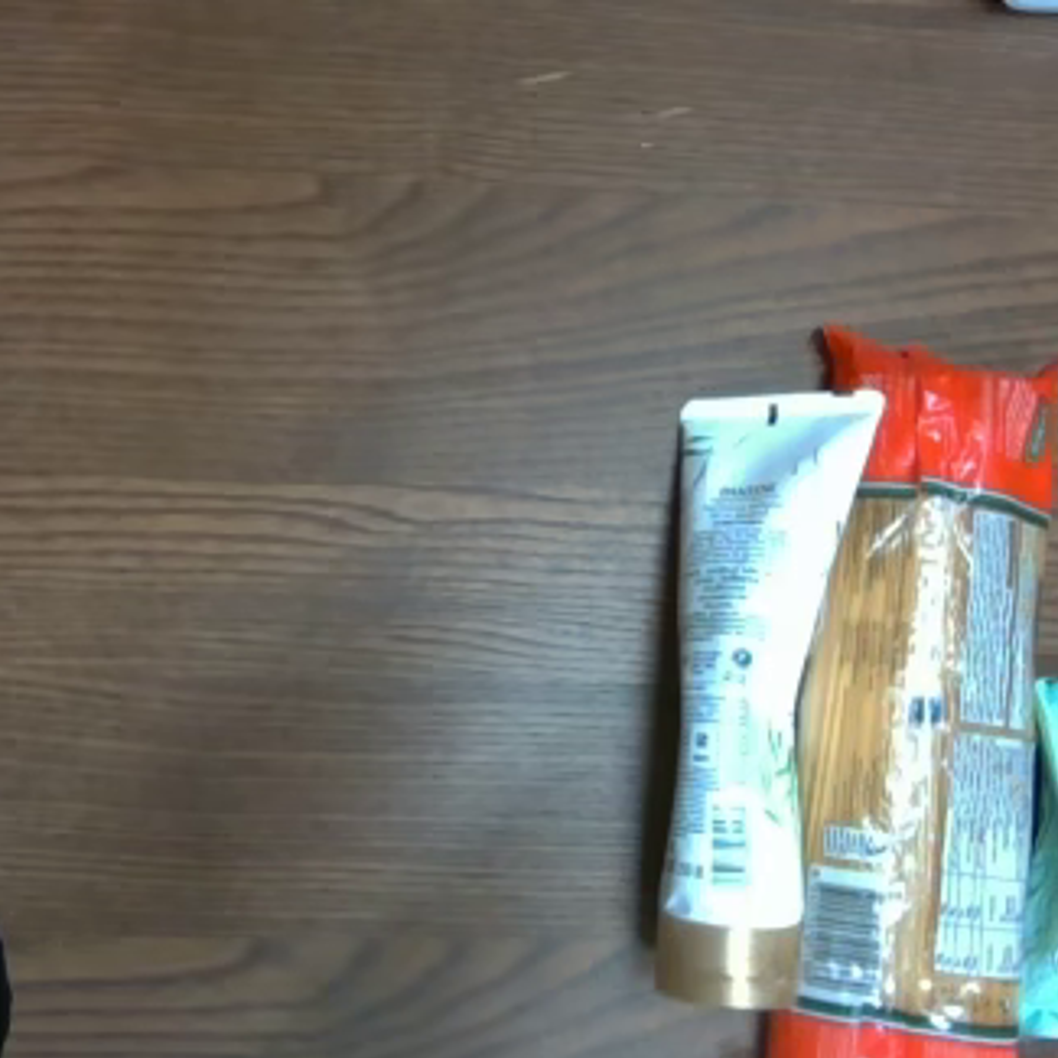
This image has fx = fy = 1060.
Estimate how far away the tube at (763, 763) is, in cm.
36.4
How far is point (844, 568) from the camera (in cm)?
37.2
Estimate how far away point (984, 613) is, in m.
0.365
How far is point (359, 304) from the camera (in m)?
0.401
